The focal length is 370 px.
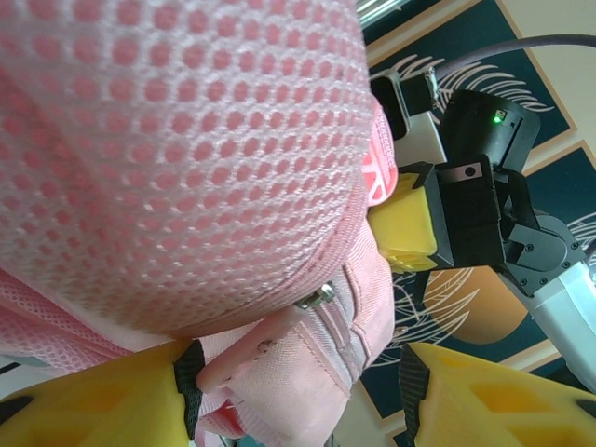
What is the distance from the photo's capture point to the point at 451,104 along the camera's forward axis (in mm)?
292

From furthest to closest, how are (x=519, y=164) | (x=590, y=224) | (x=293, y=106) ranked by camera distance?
(x=590, y=224) > (x=519, y=164) > (x=293, y=106)

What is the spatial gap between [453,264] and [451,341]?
0.64 meters

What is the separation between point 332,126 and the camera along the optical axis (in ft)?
0.24

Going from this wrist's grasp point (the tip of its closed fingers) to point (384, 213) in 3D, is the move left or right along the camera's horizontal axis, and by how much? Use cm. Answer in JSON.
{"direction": "right", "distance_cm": 4.0}

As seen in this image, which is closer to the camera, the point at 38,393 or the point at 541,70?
the point at 38,393

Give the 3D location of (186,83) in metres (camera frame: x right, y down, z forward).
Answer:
(-0.016, -0.021, 0.053)

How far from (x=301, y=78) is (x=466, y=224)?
0.627 ft

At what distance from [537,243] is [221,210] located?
0.30 metres

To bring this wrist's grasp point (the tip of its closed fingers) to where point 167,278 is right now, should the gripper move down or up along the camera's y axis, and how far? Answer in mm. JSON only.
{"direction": "up", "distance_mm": 24}

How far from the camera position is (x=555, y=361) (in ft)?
2.42

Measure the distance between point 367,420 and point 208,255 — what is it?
840 millimetres

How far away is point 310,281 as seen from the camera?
0.09 meters

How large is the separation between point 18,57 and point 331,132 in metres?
0.05

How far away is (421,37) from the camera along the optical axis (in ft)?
2.44

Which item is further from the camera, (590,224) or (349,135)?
(590,224)

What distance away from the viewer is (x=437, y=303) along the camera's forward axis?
30.02 inches

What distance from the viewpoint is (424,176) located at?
0.19 m

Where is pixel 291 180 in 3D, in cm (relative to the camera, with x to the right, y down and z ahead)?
(-0.1, -0.9, 7.1)

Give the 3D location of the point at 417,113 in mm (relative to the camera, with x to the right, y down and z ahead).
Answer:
(77, -71, 232)

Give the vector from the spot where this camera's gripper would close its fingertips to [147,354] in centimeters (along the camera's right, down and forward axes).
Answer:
(-3.5, -0.5, -1.2)

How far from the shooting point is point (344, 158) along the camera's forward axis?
78mm

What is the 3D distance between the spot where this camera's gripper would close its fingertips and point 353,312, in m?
0.05

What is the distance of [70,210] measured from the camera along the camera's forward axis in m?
0.06

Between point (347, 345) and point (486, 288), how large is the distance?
0.72 meters

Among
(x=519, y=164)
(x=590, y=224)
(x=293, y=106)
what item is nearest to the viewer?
(x=293, y=106)

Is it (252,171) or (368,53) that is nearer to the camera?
(252,171)
